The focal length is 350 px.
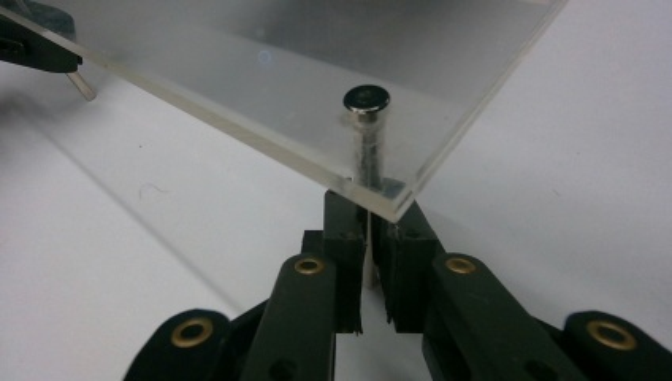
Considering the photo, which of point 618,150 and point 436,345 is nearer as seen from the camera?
point 436,345

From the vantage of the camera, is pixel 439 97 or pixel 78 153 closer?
pixel 439 97

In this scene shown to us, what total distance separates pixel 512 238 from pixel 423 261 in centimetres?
5.3

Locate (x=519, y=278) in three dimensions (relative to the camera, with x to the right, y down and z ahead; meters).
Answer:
(0.054, 0.026, 0.101)

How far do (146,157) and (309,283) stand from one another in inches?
5.66

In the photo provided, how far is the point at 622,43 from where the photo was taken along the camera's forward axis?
0.139 metres

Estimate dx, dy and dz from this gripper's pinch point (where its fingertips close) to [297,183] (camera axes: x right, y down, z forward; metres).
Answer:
(-0.024, -0.009, 0.025)

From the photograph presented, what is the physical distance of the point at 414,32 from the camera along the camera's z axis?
0.538ft

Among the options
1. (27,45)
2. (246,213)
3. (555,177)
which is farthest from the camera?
(27,45)

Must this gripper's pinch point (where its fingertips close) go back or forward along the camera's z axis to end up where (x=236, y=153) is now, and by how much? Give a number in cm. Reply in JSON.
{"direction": "forward", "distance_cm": 4.4}

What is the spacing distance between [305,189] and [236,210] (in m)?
0.029

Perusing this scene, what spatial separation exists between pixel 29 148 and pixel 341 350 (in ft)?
0.716

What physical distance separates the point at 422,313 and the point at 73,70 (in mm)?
221

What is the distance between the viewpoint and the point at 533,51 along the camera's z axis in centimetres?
14.5

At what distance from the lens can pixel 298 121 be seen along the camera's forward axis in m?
0.141

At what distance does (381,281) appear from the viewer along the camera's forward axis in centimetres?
8.4

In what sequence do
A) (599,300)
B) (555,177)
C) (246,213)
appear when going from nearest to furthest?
(599,300) → (555,177) → (246,213)

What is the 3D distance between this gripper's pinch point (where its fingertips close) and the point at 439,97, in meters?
0.051

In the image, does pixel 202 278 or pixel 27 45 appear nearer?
pixel 202 278

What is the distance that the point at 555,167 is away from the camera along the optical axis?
4.61 inches

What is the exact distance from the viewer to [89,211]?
0.159 meters

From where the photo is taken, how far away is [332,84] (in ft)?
0.507

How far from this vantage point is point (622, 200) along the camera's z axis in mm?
106

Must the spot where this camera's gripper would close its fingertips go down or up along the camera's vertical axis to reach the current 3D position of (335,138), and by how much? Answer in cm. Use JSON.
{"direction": "up", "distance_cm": 2.5}

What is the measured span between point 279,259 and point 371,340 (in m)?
0.042

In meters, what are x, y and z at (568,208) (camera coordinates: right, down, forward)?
(0.074, 0.006, 0.109)

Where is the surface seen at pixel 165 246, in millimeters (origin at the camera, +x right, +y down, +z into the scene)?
(-68, 23, 137)
